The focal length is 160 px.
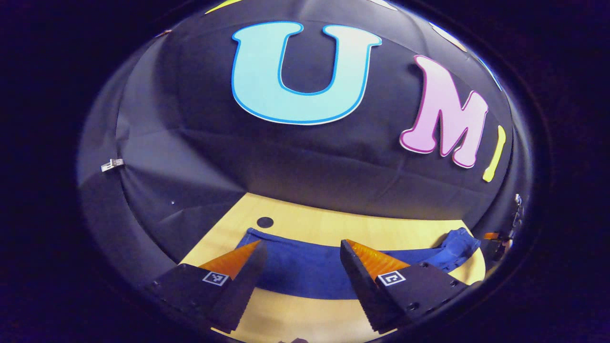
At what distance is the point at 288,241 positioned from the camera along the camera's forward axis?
318mm
